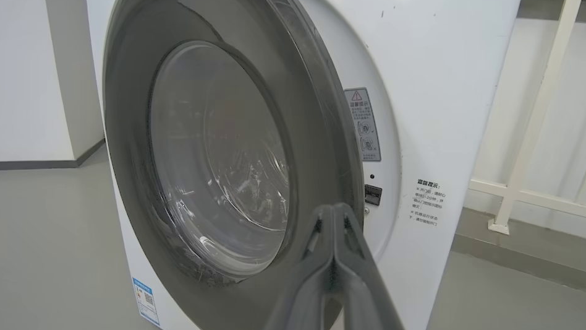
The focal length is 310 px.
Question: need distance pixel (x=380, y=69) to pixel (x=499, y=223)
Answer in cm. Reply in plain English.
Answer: Roughly 105.8 centimetres.

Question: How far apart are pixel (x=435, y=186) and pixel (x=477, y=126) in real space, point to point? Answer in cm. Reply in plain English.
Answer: I'd say 6.8 centimetres.

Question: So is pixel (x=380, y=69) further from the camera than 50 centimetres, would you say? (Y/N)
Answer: N

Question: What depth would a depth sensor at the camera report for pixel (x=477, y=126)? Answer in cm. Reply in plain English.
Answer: That's 26.3 centimetres.

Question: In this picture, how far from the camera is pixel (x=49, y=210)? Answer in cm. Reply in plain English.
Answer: 126.3 centimetres or so.

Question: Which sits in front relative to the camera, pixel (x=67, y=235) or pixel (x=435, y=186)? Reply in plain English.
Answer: Pixel (x=435, y=186) is nearer the lens.

